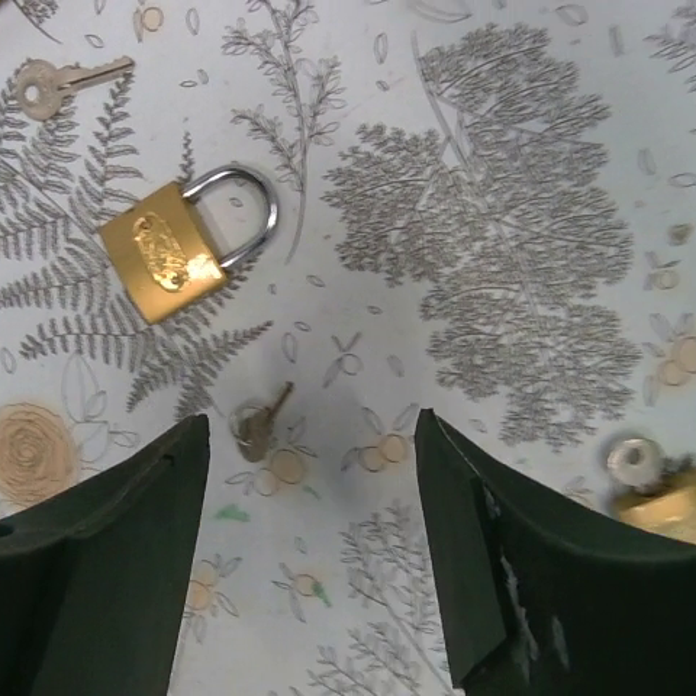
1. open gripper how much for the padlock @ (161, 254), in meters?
My estimate is 0.036 meters.
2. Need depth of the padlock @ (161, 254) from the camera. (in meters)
Approximately 0.182 meters.
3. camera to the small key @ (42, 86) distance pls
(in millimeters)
Around 194 millimeters.
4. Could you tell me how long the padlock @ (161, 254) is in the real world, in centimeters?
Maybe 5.8 centimeters.
